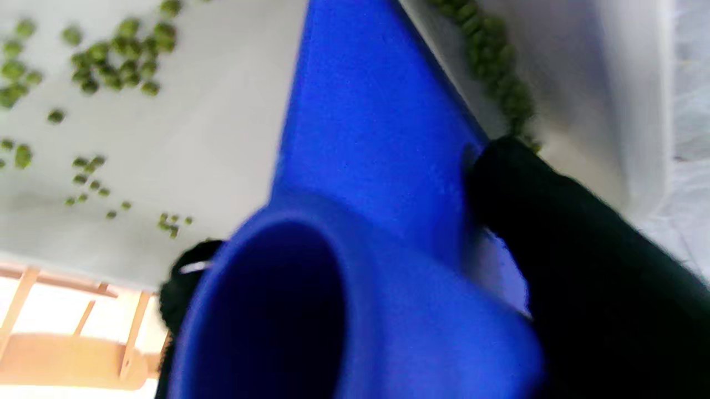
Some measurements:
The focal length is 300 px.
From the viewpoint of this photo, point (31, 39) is four inches away.
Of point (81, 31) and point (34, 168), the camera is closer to point (81, 31).
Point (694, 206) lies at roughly seven inches from the camera.
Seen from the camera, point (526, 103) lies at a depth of five inches.
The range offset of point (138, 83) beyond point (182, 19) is one inch.
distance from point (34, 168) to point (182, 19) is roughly six inches
